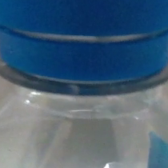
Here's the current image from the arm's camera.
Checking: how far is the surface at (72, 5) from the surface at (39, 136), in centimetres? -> Somewhere around 3.5 centimetres.
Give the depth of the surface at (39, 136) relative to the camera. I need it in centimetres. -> 8.3 centimetres.
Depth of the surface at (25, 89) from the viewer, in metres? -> I'd estimate 0.082 metres.
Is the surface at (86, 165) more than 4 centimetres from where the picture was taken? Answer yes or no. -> Yes.
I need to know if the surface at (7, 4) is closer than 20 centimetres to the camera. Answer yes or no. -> Yes.
